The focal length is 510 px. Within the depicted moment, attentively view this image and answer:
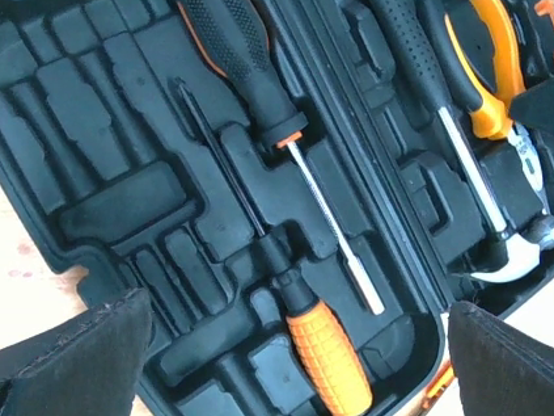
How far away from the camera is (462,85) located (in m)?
0.29

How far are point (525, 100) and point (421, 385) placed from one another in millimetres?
164

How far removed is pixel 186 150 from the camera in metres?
0.23

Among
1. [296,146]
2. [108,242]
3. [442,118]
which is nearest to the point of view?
[108,242]

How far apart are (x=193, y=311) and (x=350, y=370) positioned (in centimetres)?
8.3

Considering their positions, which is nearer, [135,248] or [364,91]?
[135,248]

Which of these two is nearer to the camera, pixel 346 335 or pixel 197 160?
pixel 197 160

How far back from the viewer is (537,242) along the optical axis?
0.29 m

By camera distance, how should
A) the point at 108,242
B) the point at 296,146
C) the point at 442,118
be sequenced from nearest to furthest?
the point at 108,242, the point at 296,146, the point at 442,118

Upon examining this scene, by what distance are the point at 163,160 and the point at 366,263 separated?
11.6 cm

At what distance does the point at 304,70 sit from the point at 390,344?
157 mm

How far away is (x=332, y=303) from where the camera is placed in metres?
0.27

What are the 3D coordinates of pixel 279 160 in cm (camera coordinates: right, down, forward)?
(0.1, -2.3, 25.3)

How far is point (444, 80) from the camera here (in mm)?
278

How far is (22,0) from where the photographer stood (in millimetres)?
213

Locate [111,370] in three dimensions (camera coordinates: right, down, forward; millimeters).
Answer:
(-39, 39, 121)

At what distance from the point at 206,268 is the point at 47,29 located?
0.404ft

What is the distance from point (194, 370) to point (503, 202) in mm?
197

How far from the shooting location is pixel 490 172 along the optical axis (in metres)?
0.29

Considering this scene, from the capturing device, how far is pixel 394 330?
286 mm

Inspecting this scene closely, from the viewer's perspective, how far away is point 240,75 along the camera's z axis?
0.24m

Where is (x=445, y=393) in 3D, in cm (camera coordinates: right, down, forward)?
(10.4, 11.4, 30.4)

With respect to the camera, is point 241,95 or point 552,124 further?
point 552,124
